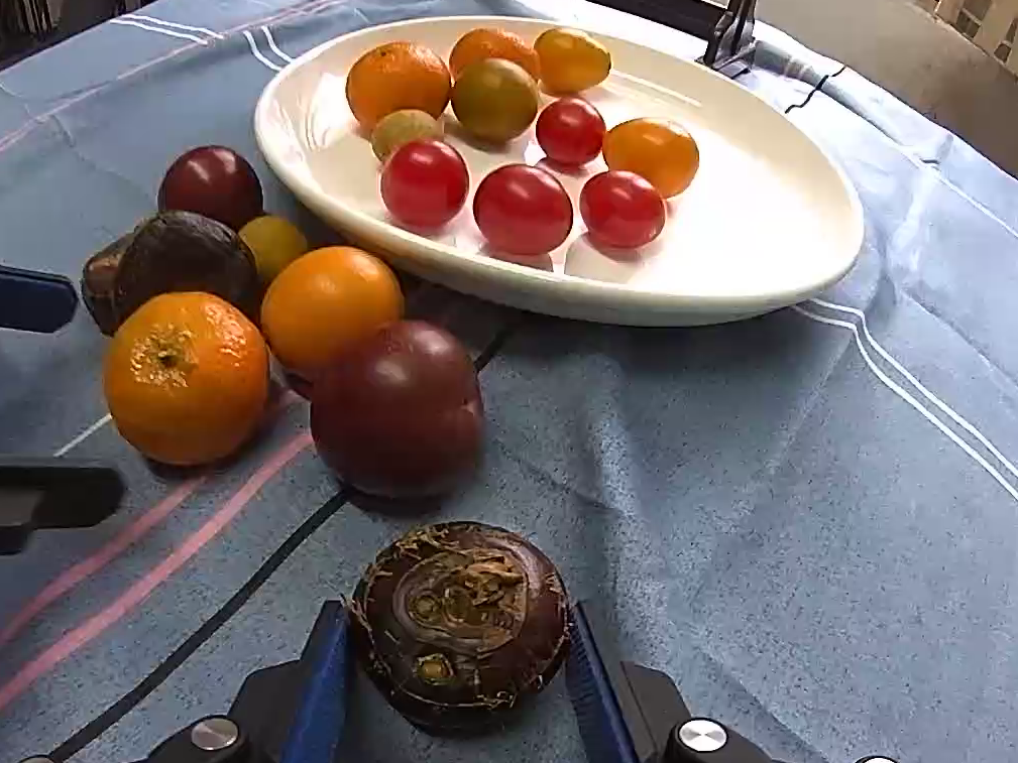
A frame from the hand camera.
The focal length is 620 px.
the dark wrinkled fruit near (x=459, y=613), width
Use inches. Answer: About 1.6 in
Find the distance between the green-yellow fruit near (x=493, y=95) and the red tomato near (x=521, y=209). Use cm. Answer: About 8.9 cm
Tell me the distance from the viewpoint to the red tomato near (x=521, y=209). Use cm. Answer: About 17.7 cm
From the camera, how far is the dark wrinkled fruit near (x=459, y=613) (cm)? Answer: About 11.1 cm
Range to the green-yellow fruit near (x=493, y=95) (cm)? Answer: About 22.5 cm
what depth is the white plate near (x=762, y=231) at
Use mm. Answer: About 225 mm
